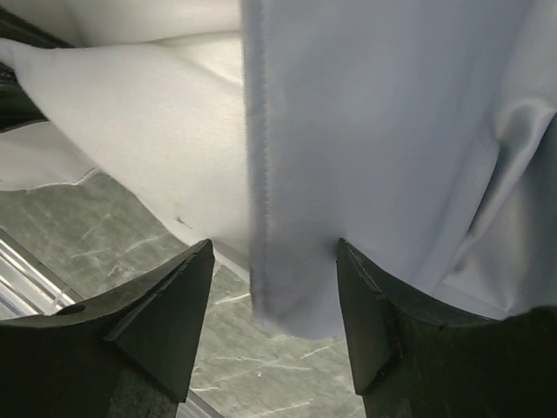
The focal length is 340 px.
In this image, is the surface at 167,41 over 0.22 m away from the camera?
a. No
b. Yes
a
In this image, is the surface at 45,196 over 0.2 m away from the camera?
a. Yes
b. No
a
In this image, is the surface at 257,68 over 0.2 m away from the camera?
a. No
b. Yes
a
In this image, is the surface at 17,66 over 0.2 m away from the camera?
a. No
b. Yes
a
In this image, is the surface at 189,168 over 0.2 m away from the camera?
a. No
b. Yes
a
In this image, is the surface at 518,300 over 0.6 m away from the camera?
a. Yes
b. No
b
